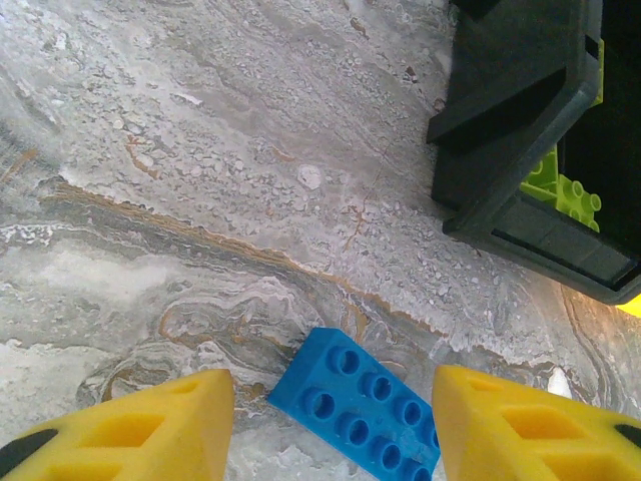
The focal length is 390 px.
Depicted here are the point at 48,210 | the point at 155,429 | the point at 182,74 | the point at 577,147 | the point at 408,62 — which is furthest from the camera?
the point at 577,147

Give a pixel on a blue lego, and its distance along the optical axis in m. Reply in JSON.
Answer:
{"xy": [373, 407], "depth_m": 0.135}

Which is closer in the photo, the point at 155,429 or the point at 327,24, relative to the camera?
the point at 155,429

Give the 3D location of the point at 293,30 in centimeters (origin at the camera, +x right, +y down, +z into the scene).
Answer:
(-1.4, -9.1, 16.9)

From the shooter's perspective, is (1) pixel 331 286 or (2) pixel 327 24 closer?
(1) pixel 331 286

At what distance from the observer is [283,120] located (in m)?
0.160

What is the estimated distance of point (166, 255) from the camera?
0.429 feet

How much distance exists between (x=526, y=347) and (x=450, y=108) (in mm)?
130

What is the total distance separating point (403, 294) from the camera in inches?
6.86

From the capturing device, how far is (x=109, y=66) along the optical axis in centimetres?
13.2

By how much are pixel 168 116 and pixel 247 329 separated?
8.0 centimetres

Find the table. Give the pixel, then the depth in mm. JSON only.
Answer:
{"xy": [201, 149], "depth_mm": 142}

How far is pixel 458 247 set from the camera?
0.640ft

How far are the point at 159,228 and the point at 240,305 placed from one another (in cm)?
3.8

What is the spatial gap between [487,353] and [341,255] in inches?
3.68

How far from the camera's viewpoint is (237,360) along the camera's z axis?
0.447 ft

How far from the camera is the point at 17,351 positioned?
108mm

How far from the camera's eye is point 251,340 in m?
0.140

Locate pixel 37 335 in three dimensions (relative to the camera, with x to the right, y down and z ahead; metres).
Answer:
(-0.082, 0.027, 0.111)
